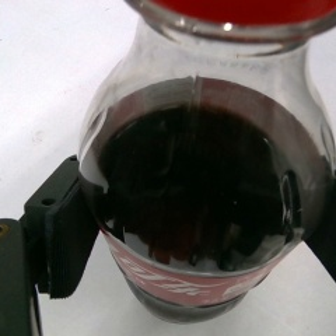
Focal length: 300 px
depth to the bottle at column 206, row 189 = 7 centimetres
3D dist the spot at column 273, row 196 to the spot at column 168, row 107 = 3 centimetres
the spot at column 98, row 163 distance from lens = 8 centimetres
estimated depth of the spot at column 301, row 198 = 7 centimetres
the bottle at column 206, row 189 to the spot at column 98, row 163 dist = 3 centimetres
the spot at column 273, row 196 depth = 7 centimetres
